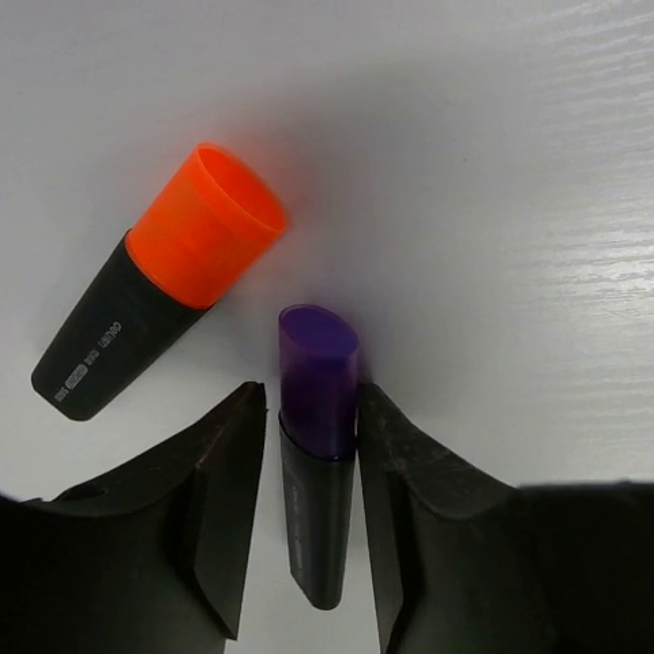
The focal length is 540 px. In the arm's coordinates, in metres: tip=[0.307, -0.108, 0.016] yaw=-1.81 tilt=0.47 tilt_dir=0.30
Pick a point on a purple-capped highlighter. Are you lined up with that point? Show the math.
Purple-capped highlighter: at (316, 341)
Where the gripper would land: (307, 392)
Offset right in the image ≈ 0.006 m
Offset up in the image ≈ 0.024 m
Image right, in the arm's axes = (cos(yaw), sin(yaw)) = (cos(-1.81), sin(-1.81)) = (-0.237, -0.972)
Image up, in the arm's axes = (-sin(yaw), cos(yaw)) = (0.972, -0.237)
Move = offset right · image right + offset up · image up = 0.006 · (-0.237, -0.972) + 0.024 · (0.972, -0.237) = (0.022, -0.012) m
Goal = tip + move = (0.307, -0.108) + (0.022, -0.012) = (0.329, -0.120) m
Distance to move = √(0.022² + (-0.012)²) = 0.025 m
Lined up (within 0.02 m)? 0.025 ≥ 0.02, so no
